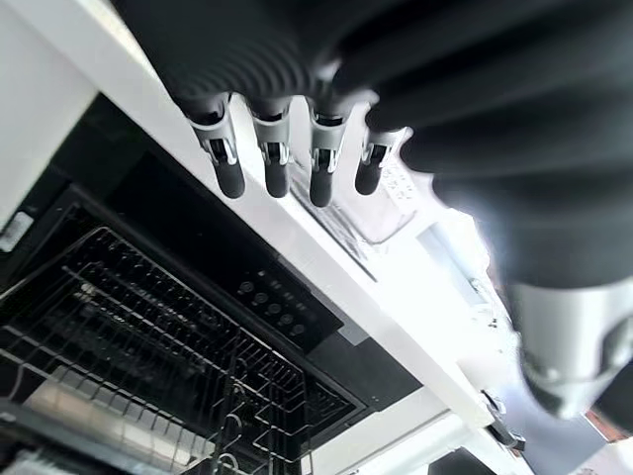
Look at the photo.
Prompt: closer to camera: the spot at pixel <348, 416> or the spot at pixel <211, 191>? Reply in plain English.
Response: The spot at pixel <211, 191>, I think.

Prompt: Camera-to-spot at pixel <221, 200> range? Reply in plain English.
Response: It's 34.3 centimeters away.

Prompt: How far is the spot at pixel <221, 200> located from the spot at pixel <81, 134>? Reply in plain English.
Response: About 15.1 centimeters apart.

